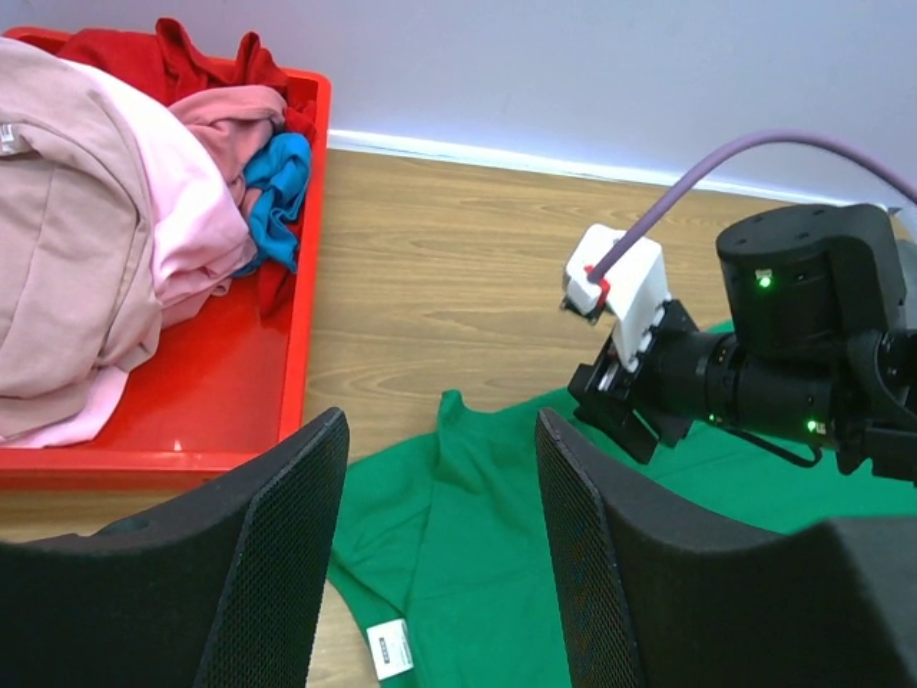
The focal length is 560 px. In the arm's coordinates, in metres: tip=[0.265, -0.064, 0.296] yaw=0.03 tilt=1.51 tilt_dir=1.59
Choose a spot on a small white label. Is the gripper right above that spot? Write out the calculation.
Small white label: at (390, 648)
Where the gripper would land: (359, 623)
Offset right in the picture ~ 0.021 m
Offset up in the picture ~ -0.015 m
Picture right, in the arm's axes = (cos(yaw), sin(yaw)) = (cos(0.03), sin(0.03)) = (1.000, 0.030)
Picture up, in the arm's axes = (-sin(yaw), cos(yaw)) = (-0.030, 1.000)
Move = offset right * picture right + offset up * picture up = 0.021 * (1.000, 0.030) + (-0.015) * (-0.030, 1.000) = (0.021, -0.014) m
New position = tip + move = (0.265, -0.064) + (0.021, -0.014) = (0.286, -0.078) m
Distance to move = sqrt(0.021**2 + (-0.014)**2) = 0.025 m
Lined up (within 0.02 m)? 0.025 >= 0.02, so no
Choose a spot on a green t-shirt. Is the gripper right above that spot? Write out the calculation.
Green t-shirt: at (440, 541)
Where the gripper would land: (359, 623)
Offset right in the picture ~ 0.052 m
Offset up in the picture ~ 0.056 m
Picture right, in the arm's axes = (cos(yaw), sin(yaw)) = (cos(0.03), sin(0.03)) = (1.000, 0.030)
Picture up, in the arm's axes = (-sin(yaw), cos(yaw)) = (-0.030, 1.000)
Move = offset right * picture right + offset up * picture up = 0.052 * (1.000, 0.030) + 0.056 * (-0.030, 1.000) = (0.050, 0.058) m
New position = tip + move = (0.265, -0.064) + (0.050, 0.058) = (0.315, -0.006) m
Distance to move = sqrt(0.050**2 + 0.058**2) = 0.077 m
Lined up (within 0.02 m)? 0.077 >= 0.02, so no
